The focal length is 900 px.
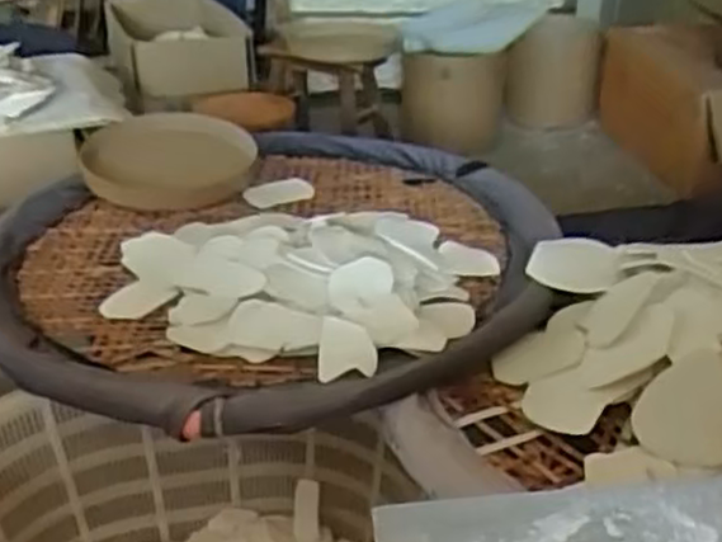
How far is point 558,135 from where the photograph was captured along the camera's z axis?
8.980ft

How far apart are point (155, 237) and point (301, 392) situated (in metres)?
0.54

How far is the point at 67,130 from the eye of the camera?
2.23 m

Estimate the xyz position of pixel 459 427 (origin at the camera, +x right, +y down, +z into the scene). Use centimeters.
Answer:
(11.3, 17.7, 101.6)

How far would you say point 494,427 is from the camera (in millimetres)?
1026

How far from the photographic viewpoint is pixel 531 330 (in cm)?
116.5

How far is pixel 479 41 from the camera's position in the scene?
270.1 cm

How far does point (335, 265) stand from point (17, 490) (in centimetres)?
50.0

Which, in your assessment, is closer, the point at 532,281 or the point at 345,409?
the point at 345,409

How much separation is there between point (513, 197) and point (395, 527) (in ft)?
3.73

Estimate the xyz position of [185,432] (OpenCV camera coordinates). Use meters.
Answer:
(-0.195, 0.180, 1.006)

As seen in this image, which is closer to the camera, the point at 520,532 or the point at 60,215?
the point at 520,532

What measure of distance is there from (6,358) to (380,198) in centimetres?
68.9

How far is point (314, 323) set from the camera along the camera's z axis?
113.0 centimetres

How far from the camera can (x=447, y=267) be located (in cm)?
129.2

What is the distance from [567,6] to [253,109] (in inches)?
38.10

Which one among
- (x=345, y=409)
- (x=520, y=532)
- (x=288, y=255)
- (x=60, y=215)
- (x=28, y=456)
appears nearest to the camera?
(x=520, y=532)

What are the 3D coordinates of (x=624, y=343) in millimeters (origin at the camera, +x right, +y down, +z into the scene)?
(310, 85, 1051)

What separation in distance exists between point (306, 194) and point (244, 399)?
2.228 ft

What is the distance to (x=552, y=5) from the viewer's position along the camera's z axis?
2.67 metres

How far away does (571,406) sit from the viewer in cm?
100.4

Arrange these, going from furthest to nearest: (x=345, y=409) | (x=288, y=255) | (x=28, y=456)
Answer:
(x=288, y=255), (x=28, y=456), (x=345, y=409)

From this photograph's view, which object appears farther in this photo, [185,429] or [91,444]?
[91,444]
